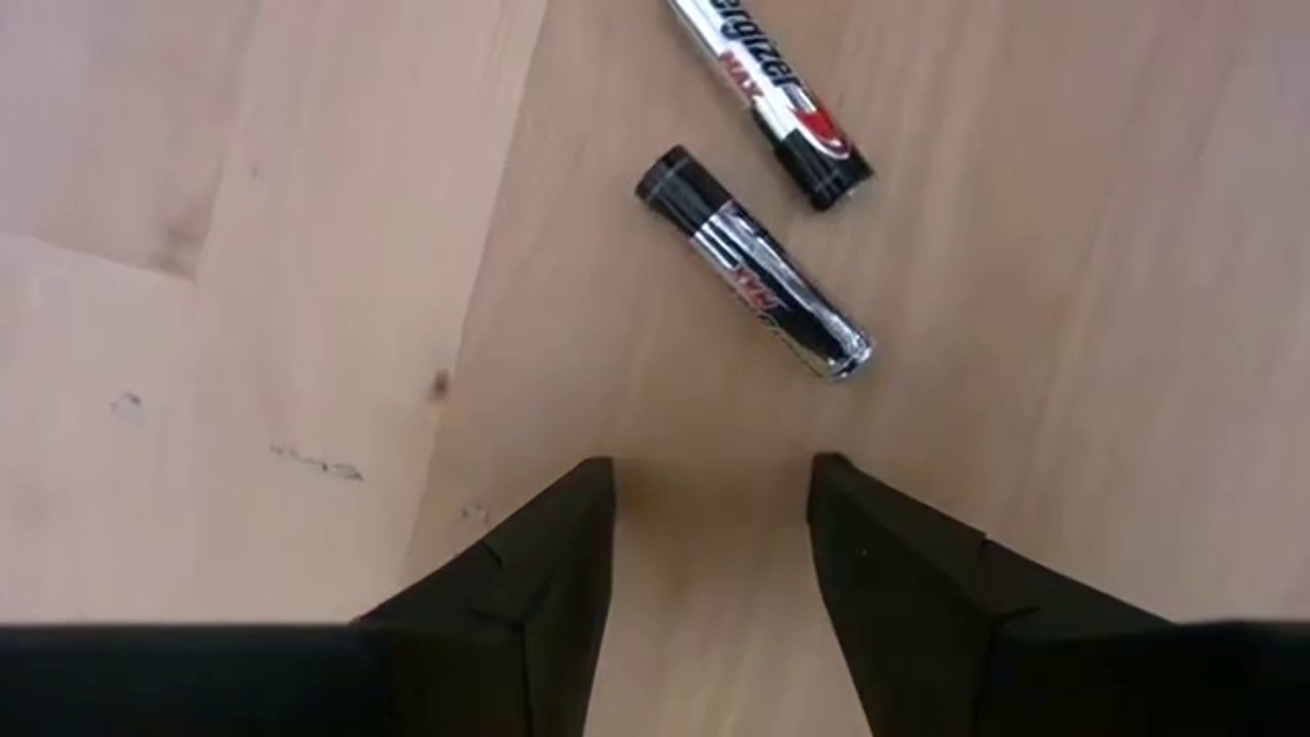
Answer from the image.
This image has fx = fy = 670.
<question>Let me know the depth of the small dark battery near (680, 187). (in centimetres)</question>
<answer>9.4 centimetres</answer>
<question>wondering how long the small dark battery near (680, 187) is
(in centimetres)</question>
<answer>4.1 centimetres</answer>
